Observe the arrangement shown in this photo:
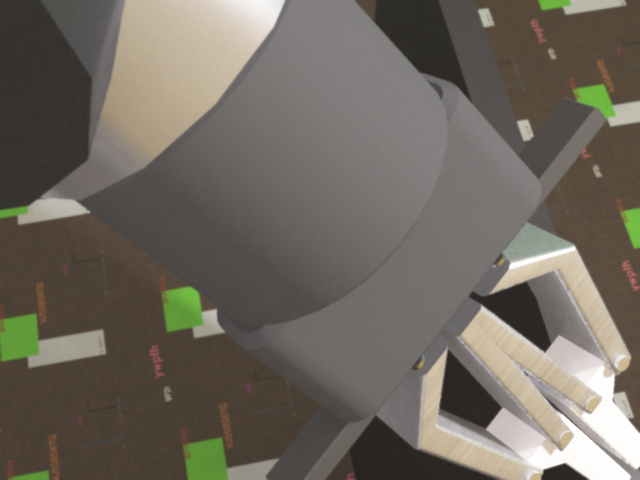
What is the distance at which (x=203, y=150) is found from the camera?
0.649 feet

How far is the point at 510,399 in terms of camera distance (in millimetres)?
296

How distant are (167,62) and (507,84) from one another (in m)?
1.786

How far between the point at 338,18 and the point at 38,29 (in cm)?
8.1

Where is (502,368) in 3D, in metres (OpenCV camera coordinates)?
(0.050, 0.035, 0.285)

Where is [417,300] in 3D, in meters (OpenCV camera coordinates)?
(0.024, 0.015, 0.260)

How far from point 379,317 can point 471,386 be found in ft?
1.433

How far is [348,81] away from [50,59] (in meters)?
0.075

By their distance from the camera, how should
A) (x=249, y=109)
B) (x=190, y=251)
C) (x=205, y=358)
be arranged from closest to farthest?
(x=249, y=109) → (x=190, y=251) → (x=205, y=358)

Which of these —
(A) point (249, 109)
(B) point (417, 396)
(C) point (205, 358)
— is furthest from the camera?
(C) point (205, 358)

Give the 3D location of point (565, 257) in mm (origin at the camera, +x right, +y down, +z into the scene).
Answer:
(67, 5, 285)

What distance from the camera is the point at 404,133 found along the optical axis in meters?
0.221

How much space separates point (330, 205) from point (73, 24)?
0.079 meters

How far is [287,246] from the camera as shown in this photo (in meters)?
0.216

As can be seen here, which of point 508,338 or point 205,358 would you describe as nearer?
point 508,338

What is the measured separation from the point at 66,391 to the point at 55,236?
0.278 m

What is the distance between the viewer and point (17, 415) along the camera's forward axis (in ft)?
5.270

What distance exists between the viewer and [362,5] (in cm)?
199.8

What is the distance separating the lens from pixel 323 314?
248 millimetres

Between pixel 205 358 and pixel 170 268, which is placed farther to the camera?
pixel 205 358

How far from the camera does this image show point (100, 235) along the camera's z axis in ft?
5.763

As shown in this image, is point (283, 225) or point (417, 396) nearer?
point (283, 225)

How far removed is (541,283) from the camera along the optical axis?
0.303 metres
